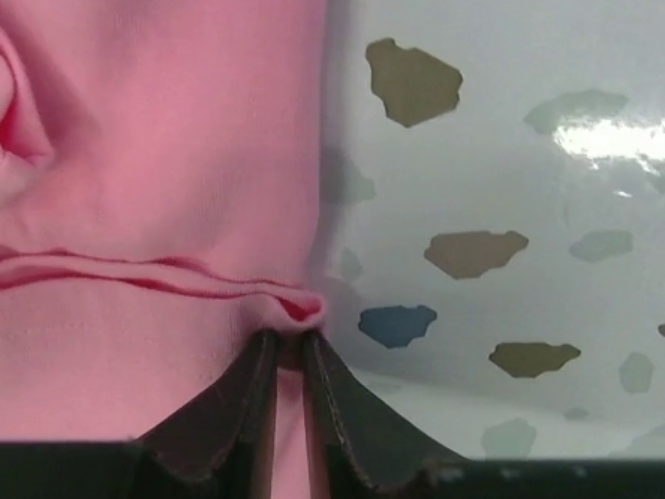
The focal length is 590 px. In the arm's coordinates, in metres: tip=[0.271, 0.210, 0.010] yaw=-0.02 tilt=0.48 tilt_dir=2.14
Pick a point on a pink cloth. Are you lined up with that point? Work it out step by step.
Pink cloth: pixel (83, 84)
Going straight down, the gripper lands at: (288, 345)
Offset right in the image ≈ -0.041 m
Offset up in the image ≈ 0.063 m
Image right, in the arm's axes = (cos(yaw), sin(yaw)) = (cos(-0.02), sin(-0.02)) = (1.000, -0.020)
Image up, in the arm's axes = (-sin(yaw), cos(yaw)) = (0.020, 1.000)
Move = offset right * image right + offset up * image up = -0.041 * (1.000, -0.020) + 0.063 * (0.020, 1.000) = (-0.040, 0.064) m
New position = tip + move = (0.271, 0.210) + (-0.040, 0.064) = (0.231, 0.274) m
Distance to move = sqrt((-0.040)^2 + 0.064^2) = 0.075 m
Lined up (within 0.02 m)? 0.075 >= 0.02, so no
